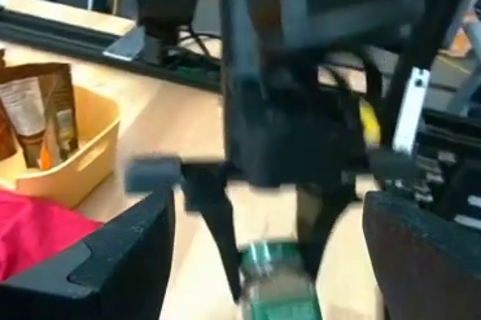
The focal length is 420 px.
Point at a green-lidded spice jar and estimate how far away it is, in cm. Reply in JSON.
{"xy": [279, 301], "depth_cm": 25.3}
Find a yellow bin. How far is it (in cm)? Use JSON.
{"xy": [64, 184], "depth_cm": 39.9}
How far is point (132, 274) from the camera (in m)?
0.073
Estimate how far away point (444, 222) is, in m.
0.084
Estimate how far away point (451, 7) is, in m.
0.472
